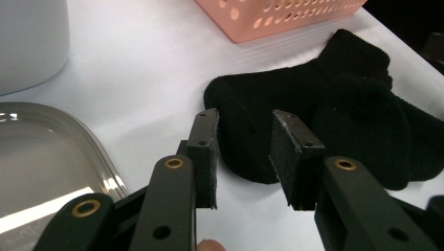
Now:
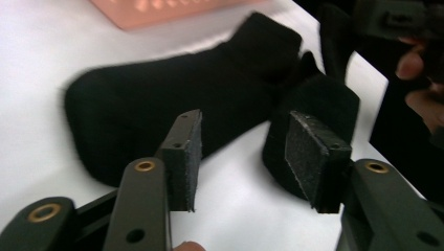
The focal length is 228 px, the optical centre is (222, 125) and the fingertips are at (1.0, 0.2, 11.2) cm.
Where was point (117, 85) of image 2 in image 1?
[240, 93]
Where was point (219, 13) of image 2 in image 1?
[309, 29]
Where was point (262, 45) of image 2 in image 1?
[350, 63]
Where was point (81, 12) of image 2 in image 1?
[204, 26]
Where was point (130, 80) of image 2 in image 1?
[247, 89]
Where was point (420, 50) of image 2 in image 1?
out of view
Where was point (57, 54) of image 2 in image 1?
[190, 63]
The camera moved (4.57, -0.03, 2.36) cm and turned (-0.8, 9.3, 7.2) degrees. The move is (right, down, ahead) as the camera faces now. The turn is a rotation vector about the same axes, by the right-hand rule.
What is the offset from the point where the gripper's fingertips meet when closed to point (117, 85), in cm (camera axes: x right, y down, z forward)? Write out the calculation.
Same point in image 1: (240, 93)
Lens distortion: small
Corrected for the turn = (240, 93) rotated by (0.8, -9.3, -7.2) degrees = (199, 90)
Parallax in x = 199 - 117 = 82 px
Pixels from centre = 199 - 222 = -23 px
Depth = (focal length * move right - pixels from centre * move ahead) / parallax = (228 * 4.57 - (-23) * 2.36) / 82 = (1041.96 - (-54.28)) / 82 = 1096.24 / 82 = 13.4 cm
Right of the camera = (x - centre x) * depth / focal length = (117 - 222) * 13.4 / 228 = -6.2 cm
Down from the camera = (y - centre y) * depth / focal length = (85 - 125) * 13.4 / 228 = -2.4 cm
Offset = (right, down, depth) - fingertips = (-6.2, -2.4, 13.4) - (1.0, 0.2, 11.2) = (-7.2, -2.6, 2.2) cm
Between the fingers? no
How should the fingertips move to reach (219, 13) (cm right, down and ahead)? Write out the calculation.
Same point in image 1: (309, 29)
Lens distortion: small
Corrected for the turn = (309, 29) rotated by (0.8, -9.3, -7.2) degrees = (257, 22)
Parallax in x = 257 - 219 = 38 px
Pixels from centre = 257 - 222 = 35 px
Depth = (focal length * move right - pixels from centre * move ahead) / parallax = (228 * 4.57 - 35 * 2.36) / 38 = (1041.96 - 82.6) / 38 = 959.36 / 38 = 25.2 cm
Right of the camera = (x - centre x) * depth / focal length = (219 - 222) * 25.2 / 228 = -0.3 cm
Down from the camera = (y - centre y) * depth / focal length = (13 - 125) * 25.2 / 228 = -12.4 cm
Offset = (right, down, depth) - fingertips = (-0.3, -12.4, 25.2) - (1.0, 0.2, 11.2) = (-1.3, -12.6, 14.0) cm
Between the fingers? no
